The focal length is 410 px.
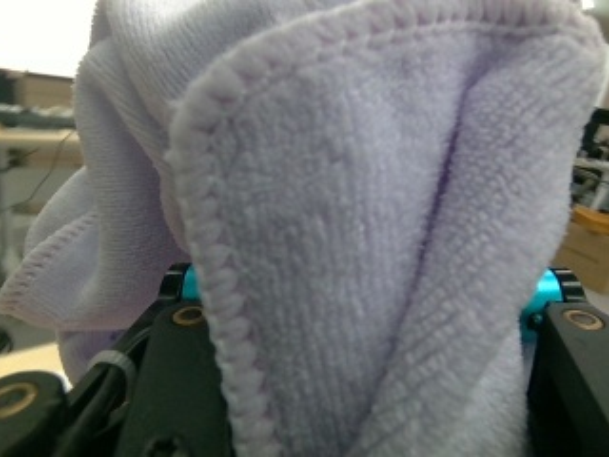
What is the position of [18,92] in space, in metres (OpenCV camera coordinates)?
(-1.093, -0.520, 1.606)

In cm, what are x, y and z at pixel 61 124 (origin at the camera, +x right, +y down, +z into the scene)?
(-87.3, -37.4, 151.2)

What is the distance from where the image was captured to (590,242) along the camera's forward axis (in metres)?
2.490

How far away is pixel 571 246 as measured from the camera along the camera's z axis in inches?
101.57

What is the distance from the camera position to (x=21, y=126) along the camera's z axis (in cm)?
147.6

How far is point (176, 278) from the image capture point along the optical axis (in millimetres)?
89

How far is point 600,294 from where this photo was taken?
2.464 meters

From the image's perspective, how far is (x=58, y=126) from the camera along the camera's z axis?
59.65 inches

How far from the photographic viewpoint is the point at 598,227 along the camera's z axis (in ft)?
8.039

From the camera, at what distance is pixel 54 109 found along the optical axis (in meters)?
1.581

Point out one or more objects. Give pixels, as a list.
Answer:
- cloth [364, 237]
